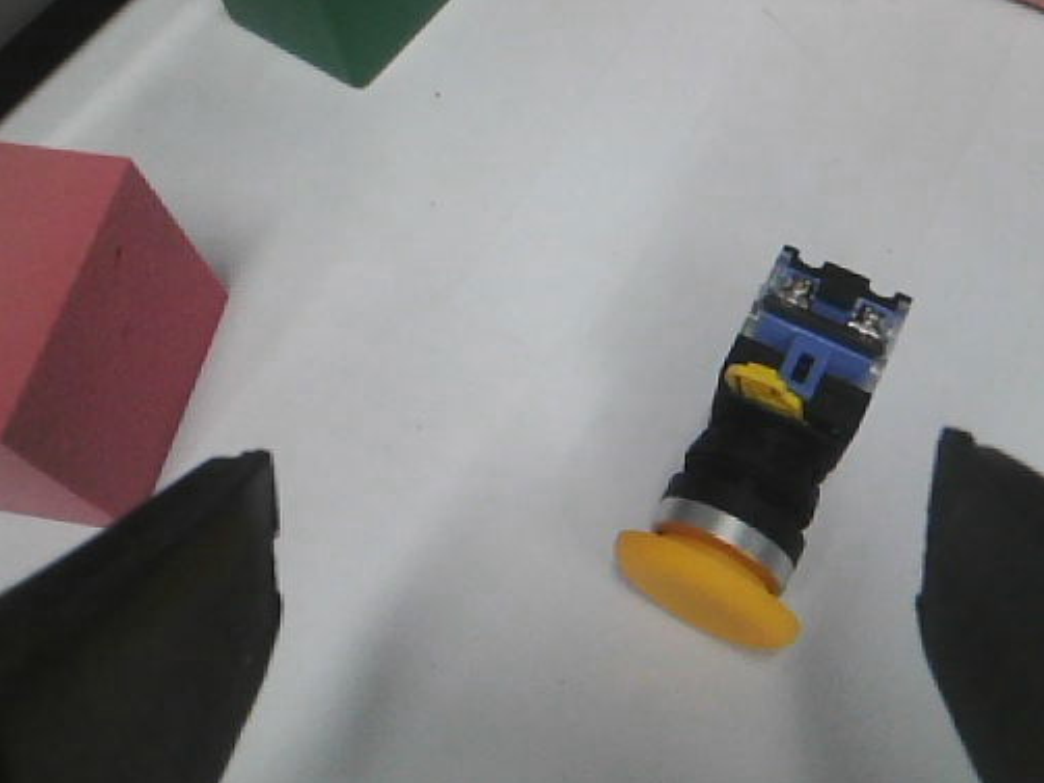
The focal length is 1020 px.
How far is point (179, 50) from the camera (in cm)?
29.4
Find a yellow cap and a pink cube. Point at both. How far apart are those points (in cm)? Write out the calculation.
Yellow cap: at (685, 572), depth ~ 18.7 cm
Pink cube: at (77, 306), depth ~ 19.3 cm
Difference across the image ~ 12.4 cm
Depth difference = 19.3 - 18.7 = 0.6 cm
Total distance = sqrt(difference across the image**2 + depth difference**2) = sqrt(12.4**2 + 0.6**2) = 12.4 cm
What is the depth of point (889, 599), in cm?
21.9
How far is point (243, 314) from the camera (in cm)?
25.3
